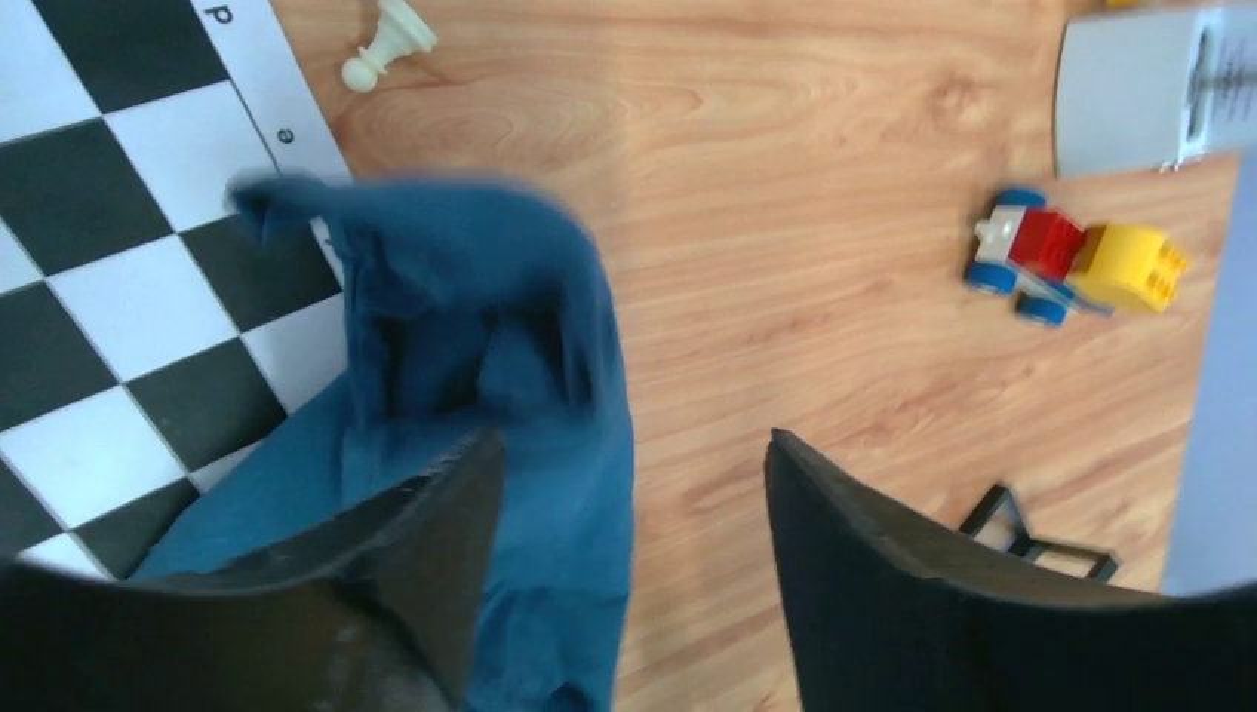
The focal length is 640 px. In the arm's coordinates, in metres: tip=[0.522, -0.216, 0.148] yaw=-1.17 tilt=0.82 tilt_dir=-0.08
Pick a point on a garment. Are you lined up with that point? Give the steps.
Garment: pixel (482, 334)
Spot straight below the gripper: (520, 368)
Gap right in the image ≈ -0.011 m
Gap up in the image ≈ 0.011 m
Image right, in the arm's axes = (cos(yaw), sin(yaw)) = (cos(-1.17), sin(-1.17)) = (0.390, -0.921)
Image up, in the arm's axes = (-sin(yaw), cos(yaw)) = (0.921, 0.390)
Move = gap right * image right + gap up * image up = -0.011 * (0.390, -0.921) + 0.011 * (0.921, 0.390) = (0.006, 0.014) m
New position = tip + move = (0.522, -0.216) + (0.006, 0.014) = (0.528, -0.202) m
Distance to move = sqrt(0.006^2 + 0.014^2) = 0.015 m
Lined up (within 0.02 m)? 0.015 < 0.02, so yes
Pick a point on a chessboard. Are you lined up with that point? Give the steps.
Chessboard: pixel (172, 333)
Spot straight below the gripper: (520, 368)
Gap right in the image ≈ -0.107 m
Gap up in the image ≈ 0.013 m
Image right, in the arm's axes = (cos(yaw), sin(yaw)) = (cos(-1.17), sin(-1.17)) = (0.390, -0.921)
Image up, in the arm's axes = (-sin(yaw), cos(yaw)) = (0.921, 0.390)
Move = gap right * image right + gap up * image up = -0.107 * (0.390, -0.921) + 0.013 * (0.921, 0.390) = (-0.030, 0.104) m
New position = tip + move = (0.522, -0.216) + (-0.030, 0.104) = (0.492, -0.112) m
Distance to move = sqrt((-0.030)^2 + 0.104^2) = 0.108 m
Lined up (within 0.02 m)? 0.108 >= 0.02, so no
